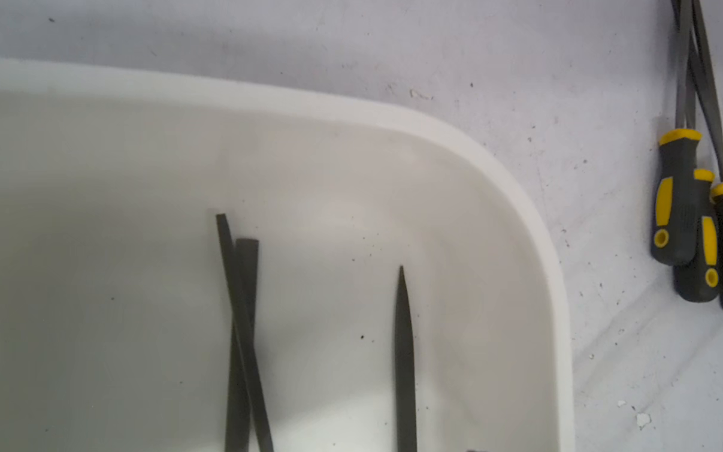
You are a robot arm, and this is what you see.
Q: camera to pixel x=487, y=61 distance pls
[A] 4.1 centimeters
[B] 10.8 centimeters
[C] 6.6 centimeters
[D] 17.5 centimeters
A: D
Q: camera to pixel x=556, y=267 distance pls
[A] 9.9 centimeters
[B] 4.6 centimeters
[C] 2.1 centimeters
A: A
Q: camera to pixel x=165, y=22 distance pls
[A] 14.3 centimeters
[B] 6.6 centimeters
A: A
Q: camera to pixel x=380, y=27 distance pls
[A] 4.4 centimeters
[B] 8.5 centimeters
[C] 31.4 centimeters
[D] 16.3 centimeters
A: D
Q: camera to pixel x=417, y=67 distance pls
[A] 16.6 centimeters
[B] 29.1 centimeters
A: A
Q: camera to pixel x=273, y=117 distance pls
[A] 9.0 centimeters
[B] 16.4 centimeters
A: A
